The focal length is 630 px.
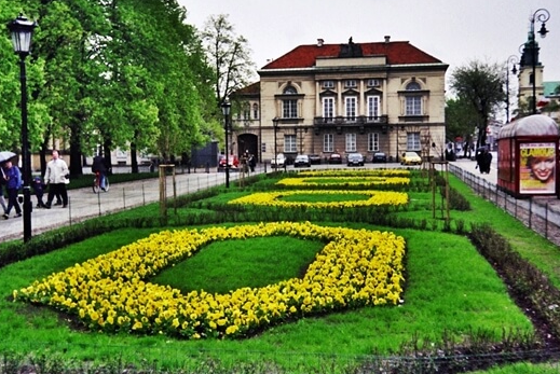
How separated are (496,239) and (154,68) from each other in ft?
97.1

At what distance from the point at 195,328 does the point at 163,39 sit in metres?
34.6

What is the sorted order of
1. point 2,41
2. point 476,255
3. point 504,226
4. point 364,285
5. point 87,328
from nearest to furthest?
point 87,328, point 364,285, point 476,255, point 504,226, point 2,41

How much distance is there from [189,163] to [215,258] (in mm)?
53394

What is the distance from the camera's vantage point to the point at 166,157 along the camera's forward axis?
47.5 m

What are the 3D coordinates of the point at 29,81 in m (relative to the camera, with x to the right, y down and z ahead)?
(-11.25, -4.75, 28.02)

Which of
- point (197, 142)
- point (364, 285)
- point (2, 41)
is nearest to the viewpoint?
point (364, 285)

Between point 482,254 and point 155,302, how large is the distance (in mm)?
7499

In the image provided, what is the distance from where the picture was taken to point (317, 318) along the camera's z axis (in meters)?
8.81

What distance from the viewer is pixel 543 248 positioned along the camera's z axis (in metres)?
14.3

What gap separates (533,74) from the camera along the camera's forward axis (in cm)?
3565

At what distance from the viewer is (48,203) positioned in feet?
80.1

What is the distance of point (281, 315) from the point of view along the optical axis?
8.67 meters

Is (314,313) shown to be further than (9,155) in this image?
No

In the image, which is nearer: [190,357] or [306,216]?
[190,357]

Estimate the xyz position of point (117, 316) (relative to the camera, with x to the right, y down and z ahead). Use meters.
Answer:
(-2.24, 1.78, 8.60)

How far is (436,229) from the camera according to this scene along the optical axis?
1682 centimetres

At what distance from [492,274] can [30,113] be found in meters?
21.5

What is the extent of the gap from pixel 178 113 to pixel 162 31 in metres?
7.95

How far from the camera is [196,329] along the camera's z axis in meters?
8.25

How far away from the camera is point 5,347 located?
743 cm

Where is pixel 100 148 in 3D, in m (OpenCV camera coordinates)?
(-12.94, -2.80, 45.18)

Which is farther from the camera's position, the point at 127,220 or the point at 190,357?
the point at 127,220
